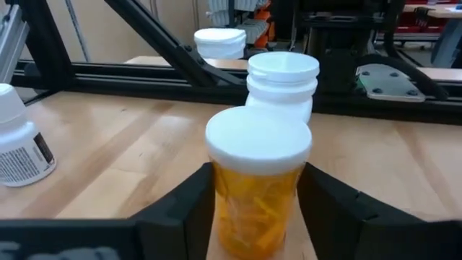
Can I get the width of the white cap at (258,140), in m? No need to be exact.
0.04 m
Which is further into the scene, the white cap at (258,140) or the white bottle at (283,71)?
The white bottle
